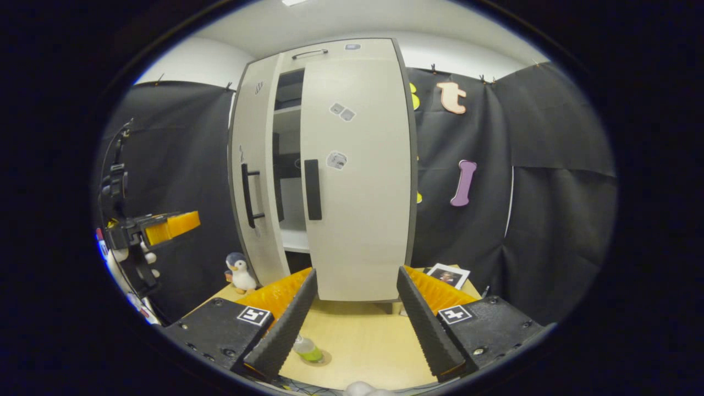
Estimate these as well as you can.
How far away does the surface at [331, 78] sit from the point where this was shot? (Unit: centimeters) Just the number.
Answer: 32.2
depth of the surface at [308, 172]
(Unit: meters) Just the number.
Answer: 0.357
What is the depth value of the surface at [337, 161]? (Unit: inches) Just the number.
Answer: 14.5
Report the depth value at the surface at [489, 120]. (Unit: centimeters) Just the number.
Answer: 71.4
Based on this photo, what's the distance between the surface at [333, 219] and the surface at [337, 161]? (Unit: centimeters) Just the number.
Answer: 14.9
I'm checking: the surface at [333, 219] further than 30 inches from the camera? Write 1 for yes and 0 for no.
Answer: 0
